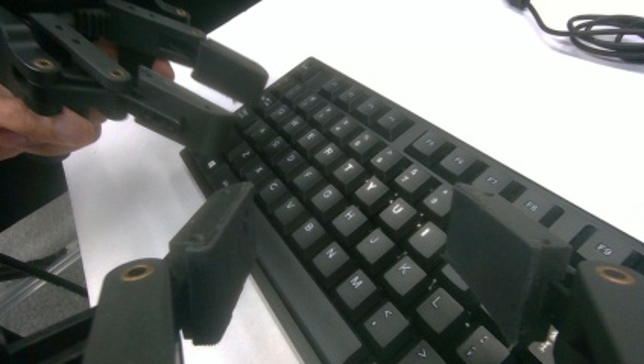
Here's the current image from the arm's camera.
Operator: Measured from the camera, is pixel (263, 102) farther than pixel (216, 270)? Reply YES or NO.
Robot: YES.
Operator: Depth reading at pixel (553, 278)?
Robot: Approximately 6.7 cm.
Operator: Depth of pixel (64, 46) from the viewer?
Robot: Approximately 13.2 cm.
Operator: Estimate the extra distance from the camera to pixel (210, 29) compared with pixel (347, 93).
Robot: Approximately 19.8 cm.
Operator: How far is pixel (473, 52) from where the picture was taken?
Robot: Approximately 24.2 cm.
